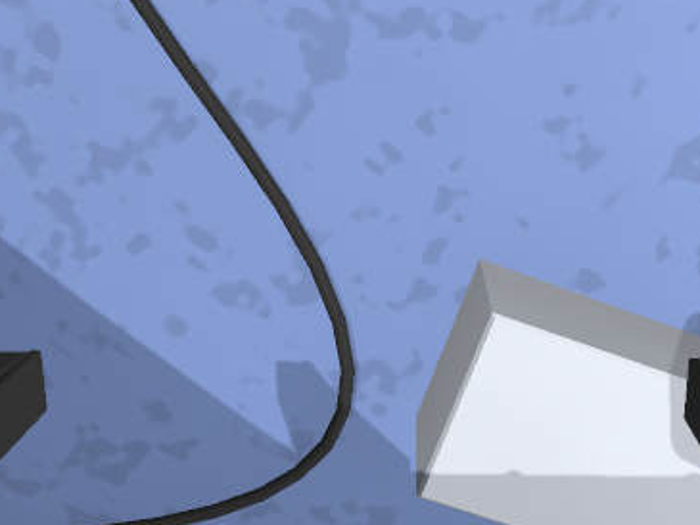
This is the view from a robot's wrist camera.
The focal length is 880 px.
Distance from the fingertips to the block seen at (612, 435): 7.0 cm.
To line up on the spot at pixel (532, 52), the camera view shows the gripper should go up.
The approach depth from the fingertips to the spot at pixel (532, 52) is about 7.8 cm.
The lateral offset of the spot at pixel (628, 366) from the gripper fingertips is 4.8 cm right.
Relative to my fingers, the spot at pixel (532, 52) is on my right.
